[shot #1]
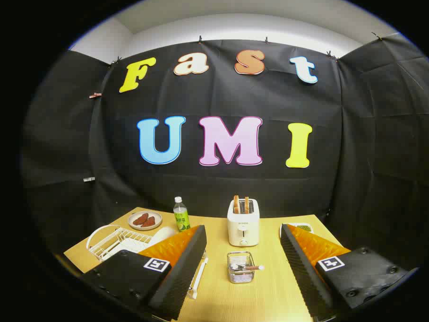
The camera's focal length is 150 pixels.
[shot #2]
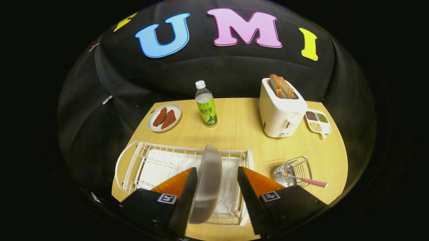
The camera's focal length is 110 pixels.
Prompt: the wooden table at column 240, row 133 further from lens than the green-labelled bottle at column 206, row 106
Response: Yes

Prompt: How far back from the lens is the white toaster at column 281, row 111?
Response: 264mm

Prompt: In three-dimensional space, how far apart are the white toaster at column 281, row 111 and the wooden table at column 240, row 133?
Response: 186mm

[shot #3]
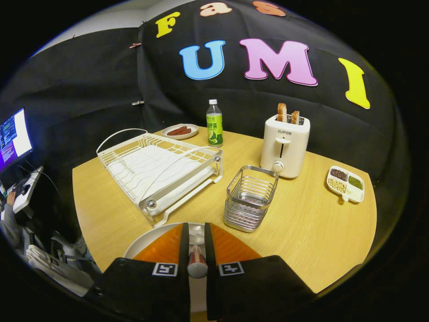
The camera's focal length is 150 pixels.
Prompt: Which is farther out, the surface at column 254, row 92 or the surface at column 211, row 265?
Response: The surface at column 254, row 92

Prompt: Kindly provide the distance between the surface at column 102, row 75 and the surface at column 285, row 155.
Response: 1255mm

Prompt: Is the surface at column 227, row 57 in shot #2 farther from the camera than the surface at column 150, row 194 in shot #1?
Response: No

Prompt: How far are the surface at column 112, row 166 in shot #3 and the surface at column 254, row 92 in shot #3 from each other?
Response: 717mm

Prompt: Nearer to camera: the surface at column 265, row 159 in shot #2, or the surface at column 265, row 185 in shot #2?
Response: The surface at column 265, row 185 in shot #2

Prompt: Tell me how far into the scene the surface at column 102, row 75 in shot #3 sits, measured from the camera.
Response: 644mm

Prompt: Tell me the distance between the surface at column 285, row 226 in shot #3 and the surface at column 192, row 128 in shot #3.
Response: 694mm

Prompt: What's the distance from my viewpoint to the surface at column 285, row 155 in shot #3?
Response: 346mm

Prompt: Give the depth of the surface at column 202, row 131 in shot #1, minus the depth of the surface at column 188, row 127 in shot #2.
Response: 366mm

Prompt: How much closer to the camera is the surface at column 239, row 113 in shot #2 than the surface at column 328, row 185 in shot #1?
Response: 290mm

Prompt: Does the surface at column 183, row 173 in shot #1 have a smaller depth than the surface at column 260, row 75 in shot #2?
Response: No

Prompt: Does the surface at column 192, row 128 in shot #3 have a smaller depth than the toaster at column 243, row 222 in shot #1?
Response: No

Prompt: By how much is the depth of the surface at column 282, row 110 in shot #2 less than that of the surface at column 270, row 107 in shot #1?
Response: 529mm

